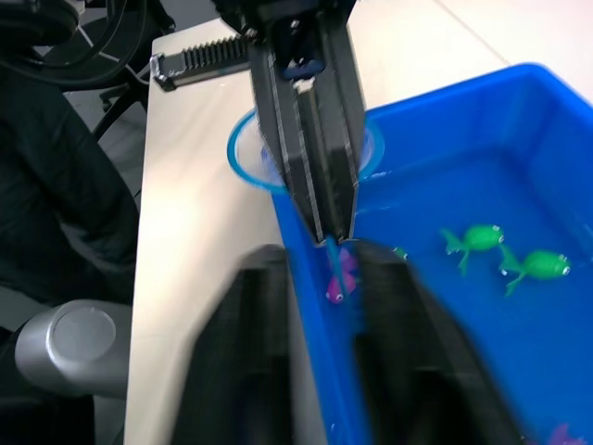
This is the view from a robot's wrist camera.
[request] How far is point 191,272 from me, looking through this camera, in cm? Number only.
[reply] 30.8
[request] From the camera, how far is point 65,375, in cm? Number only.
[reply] 33.3
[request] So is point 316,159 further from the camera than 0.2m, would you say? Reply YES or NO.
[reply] NO.
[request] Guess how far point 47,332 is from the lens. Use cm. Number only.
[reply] 33.6
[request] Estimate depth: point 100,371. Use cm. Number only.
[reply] 35.1
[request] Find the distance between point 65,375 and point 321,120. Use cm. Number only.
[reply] 36.2
